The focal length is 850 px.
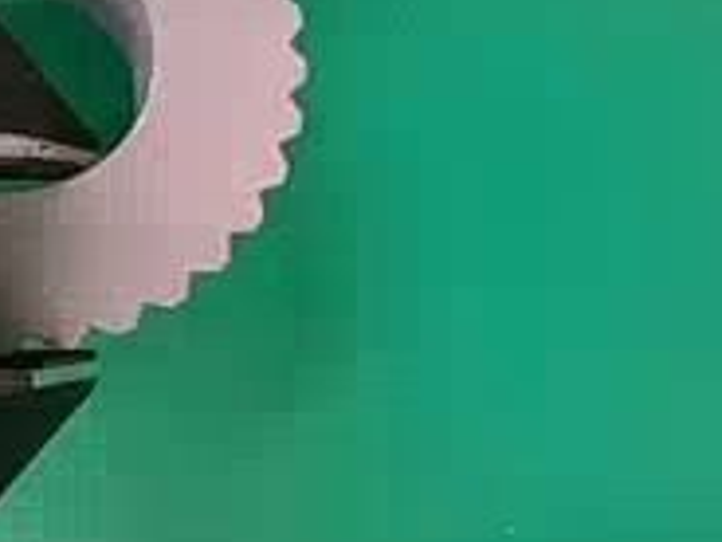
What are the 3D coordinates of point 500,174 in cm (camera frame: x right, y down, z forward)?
(4.6, -3.1, 27.3)

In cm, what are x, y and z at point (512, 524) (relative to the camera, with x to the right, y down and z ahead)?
(4.8, 8.0, 26.6)

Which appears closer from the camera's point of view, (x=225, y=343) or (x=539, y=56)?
(x=225, y=343)

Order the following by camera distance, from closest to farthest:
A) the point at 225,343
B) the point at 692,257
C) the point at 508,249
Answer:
the point at 225,343 → the point at 508,249 → the point at 692,257

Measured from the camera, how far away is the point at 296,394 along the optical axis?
24.9 centimetres

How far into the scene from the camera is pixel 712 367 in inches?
11.59

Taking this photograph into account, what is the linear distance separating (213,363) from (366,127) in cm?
8.4

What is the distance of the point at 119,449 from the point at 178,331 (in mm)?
35

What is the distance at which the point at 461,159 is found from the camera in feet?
0.88

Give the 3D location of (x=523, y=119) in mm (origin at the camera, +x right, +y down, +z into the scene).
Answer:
(54, -50, 278)

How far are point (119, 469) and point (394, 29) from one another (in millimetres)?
153

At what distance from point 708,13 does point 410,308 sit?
164 millimetres

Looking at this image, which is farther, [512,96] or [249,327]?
[512,96]

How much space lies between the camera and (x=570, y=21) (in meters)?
0.29

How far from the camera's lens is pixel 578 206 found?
28.2 centimetres

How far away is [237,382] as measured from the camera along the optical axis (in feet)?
0.80

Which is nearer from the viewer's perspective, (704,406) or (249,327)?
(249,327)

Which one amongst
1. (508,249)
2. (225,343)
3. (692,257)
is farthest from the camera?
(692,257)

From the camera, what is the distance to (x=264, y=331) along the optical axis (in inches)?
9.75

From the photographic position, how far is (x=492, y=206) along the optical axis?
0.27 meters

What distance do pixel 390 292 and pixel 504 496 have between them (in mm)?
75

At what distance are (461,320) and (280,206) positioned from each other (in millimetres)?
66

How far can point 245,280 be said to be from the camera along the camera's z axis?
24.8 centimetres
